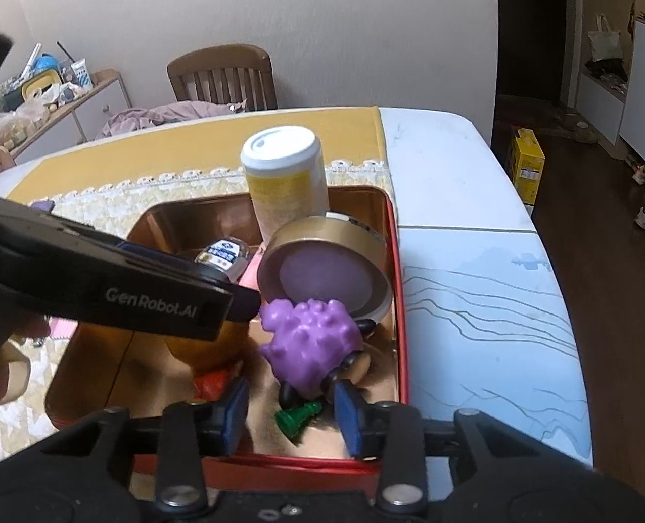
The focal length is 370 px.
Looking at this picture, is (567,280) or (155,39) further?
(567,280)

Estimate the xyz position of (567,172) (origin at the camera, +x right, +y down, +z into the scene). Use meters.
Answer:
(1.354, -0.520, 1.724)

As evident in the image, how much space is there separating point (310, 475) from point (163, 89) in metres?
1.392

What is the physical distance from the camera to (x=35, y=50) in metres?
0.905

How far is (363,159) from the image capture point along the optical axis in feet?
1.336

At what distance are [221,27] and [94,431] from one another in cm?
127.3

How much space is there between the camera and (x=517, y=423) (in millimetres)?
186

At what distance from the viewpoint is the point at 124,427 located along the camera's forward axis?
7.3cm

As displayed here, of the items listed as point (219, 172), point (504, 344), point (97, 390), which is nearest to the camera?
point (97, 390)

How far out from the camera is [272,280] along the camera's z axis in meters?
0.207

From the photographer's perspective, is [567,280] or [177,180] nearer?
[177,180]

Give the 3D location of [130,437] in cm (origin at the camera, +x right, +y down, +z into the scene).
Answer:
(-4.6, 4.2, 7.5)

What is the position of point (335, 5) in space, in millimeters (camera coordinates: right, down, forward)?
(56, -787, 958)

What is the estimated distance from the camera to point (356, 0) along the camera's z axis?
0.942m

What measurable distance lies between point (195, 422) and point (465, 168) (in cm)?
38.1

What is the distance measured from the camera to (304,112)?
0.521 m

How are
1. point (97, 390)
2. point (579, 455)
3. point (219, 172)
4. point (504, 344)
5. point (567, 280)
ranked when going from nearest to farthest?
point (579, 455) → point (97, 390) → point (504, 344) → point (219, 172) → point (567, 280)

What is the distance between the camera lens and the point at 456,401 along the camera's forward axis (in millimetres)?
202

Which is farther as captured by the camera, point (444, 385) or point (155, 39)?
point (155, 39)

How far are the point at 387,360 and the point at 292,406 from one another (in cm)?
6.4

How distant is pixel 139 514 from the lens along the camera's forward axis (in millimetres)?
43

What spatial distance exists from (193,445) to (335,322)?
0.417ft

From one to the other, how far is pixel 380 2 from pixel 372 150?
2.797 ft
